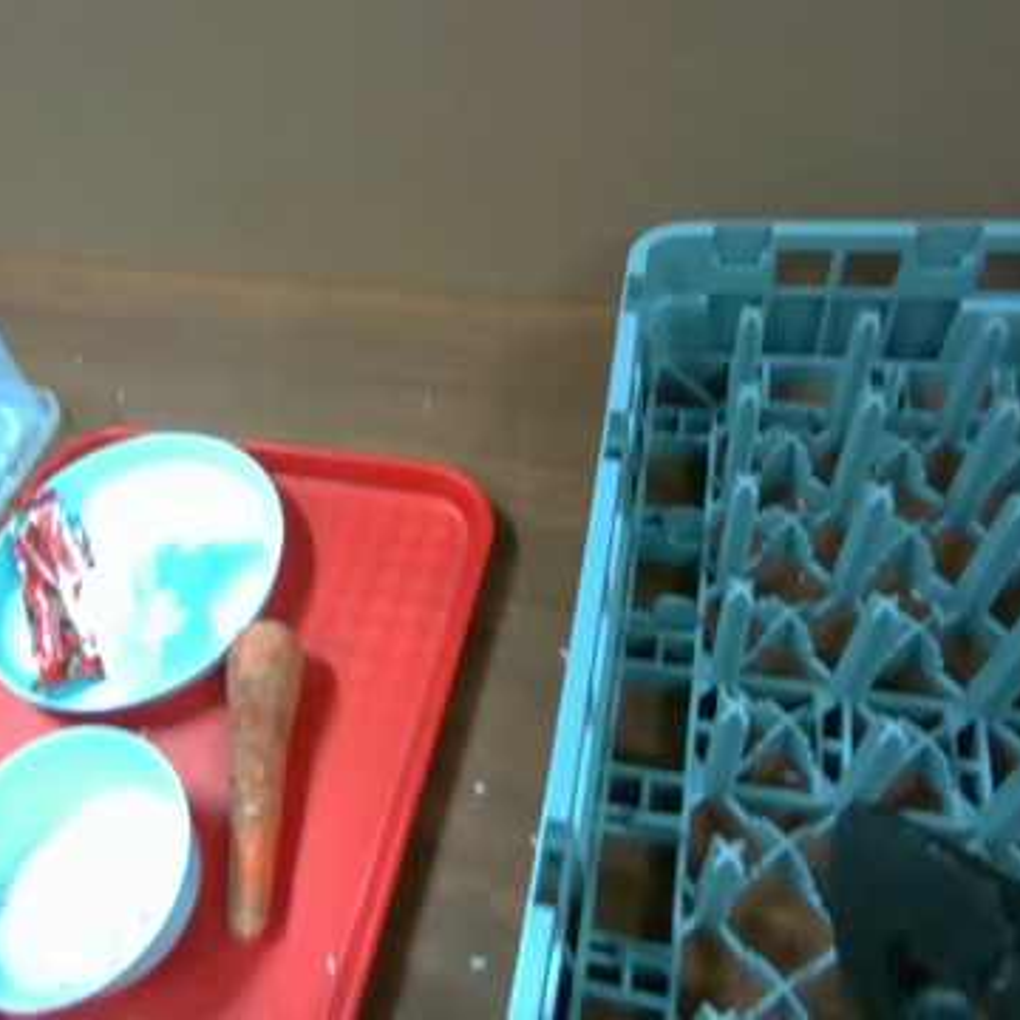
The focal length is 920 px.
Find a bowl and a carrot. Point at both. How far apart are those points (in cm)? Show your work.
Bowl: at (94, 763), depth ~ 43.4 cm
Carrot: at (264, 653), depth ~ 44.8 cm
Difference across the image ~ 9.3 cm
Depth difference = 44.8 - 43.4 = 1.4 cm
Straight-line distance = sqrt(difference across the image**2 + depth difference**2) = sqrt(9.3**2 + 1.4**2) = 9.4 cm
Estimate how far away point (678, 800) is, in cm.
39.9
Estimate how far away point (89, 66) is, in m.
0.582
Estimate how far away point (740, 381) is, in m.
0.489
